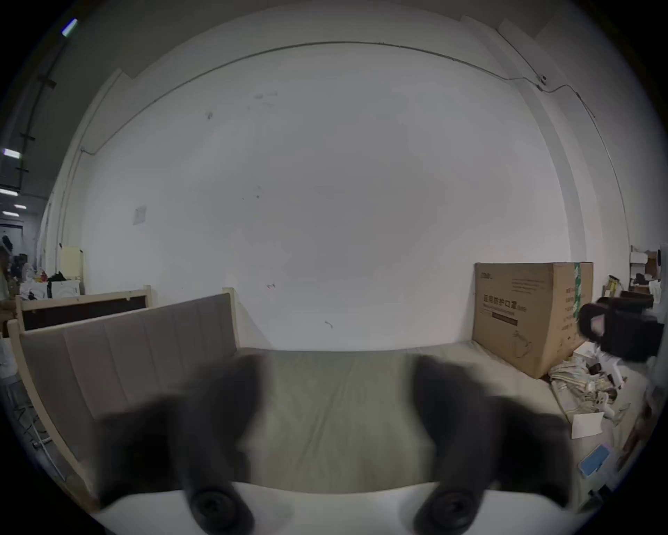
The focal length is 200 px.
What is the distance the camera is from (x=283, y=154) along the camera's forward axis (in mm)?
1088

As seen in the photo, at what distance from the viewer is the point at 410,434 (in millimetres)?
405

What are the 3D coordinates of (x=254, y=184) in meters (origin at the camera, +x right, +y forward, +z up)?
(-0.502, 1.105, 0.526)

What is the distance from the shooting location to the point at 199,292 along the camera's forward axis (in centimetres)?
114.7

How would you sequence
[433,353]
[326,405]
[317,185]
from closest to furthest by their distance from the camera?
[326,405], [433,353], [317,185]

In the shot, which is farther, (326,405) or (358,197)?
(358,197)

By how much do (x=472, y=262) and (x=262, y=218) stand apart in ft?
4.263

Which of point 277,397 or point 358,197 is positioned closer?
point 277,397

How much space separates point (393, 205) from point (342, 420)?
1.043 metres

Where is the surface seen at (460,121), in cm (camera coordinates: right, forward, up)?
(92.4, 98.8, 108.3)

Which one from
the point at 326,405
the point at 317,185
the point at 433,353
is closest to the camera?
the point at 326,405

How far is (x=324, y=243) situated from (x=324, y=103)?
100.8cm

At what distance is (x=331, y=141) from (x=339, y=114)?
248 mm

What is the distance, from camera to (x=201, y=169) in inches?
44.65

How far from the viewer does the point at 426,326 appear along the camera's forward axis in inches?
41.22

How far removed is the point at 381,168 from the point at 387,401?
3.809 ft

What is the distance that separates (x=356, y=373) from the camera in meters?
0.804

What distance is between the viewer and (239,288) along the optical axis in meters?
1.122

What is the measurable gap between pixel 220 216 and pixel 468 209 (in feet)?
5.199

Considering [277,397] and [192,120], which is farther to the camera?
[192,120]

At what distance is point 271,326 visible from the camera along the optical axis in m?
1.110

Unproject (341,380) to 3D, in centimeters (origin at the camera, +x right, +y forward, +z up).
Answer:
(2.9, 75.3, -47.7)

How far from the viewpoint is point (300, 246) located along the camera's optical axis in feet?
3.578
